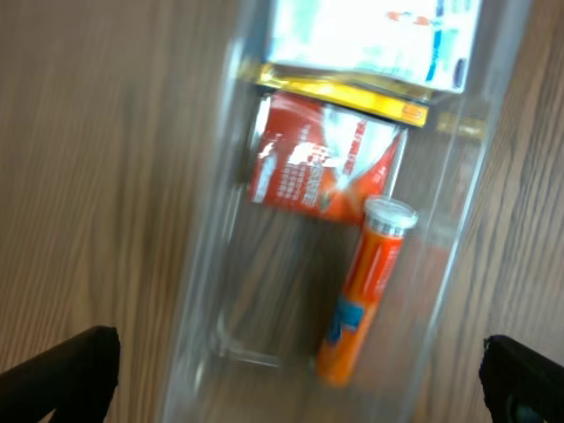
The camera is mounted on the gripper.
The segment joining the red box located at (321, 165) and the orange tube located at (362, 288) has a length of eight centimetres.
The segment joining the tub located at (215, 259) and the surface at (535, 293) has a length of twenty-five centimetres.
The segment joining the white box located at (374, 28) and the surface at (394, 206) has a length of ten centimetres.
The segment joining the surface at (557, 133) and the surface at (241, 190) has a length of twenty-four centimetres.
The segment joining the surface at (159, 143) and the surface at (152, 85) has a length of four centimetres.
The estimated depth of the red box located at (321, 165) from the camera is twenty-four centimetres.
From the camera's viewpoint, the closer of the orange tube located at (362, 288) and the tub located at (215, 259) is the orange tube.
Of the surface at (394, 206) and the white box located at (374, 28), the one nearer the lens is the white box located at (374, 28).
